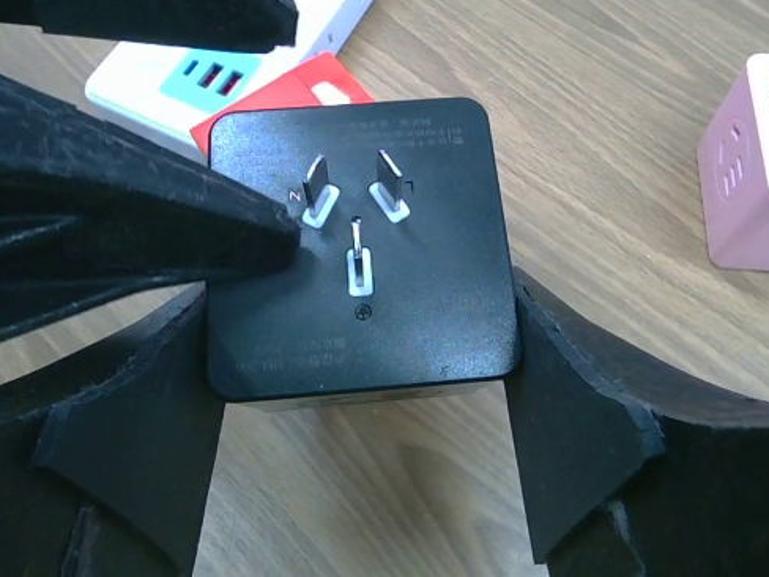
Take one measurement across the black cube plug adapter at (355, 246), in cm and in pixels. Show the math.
True size: about 6.0 cm
Edges: (346, 106), (366, 399)
Size in the image = sqrt((366 - 346)^2 + (399 - 106)^2) = 294 px
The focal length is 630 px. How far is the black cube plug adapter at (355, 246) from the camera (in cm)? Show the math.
Distance from the camera = focal length * true size / size in the image = 630 * 6.0 / 294 = 12.9 cm
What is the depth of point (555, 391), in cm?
9.4
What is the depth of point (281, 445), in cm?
22.1
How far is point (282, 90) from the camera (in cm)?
20.1
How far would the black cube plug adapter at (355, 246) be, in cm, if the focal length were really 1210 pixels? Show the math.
Distance from the camera = focal length * true size / size in the image = 1210 * 6.0 / 294 = 24.7 cm
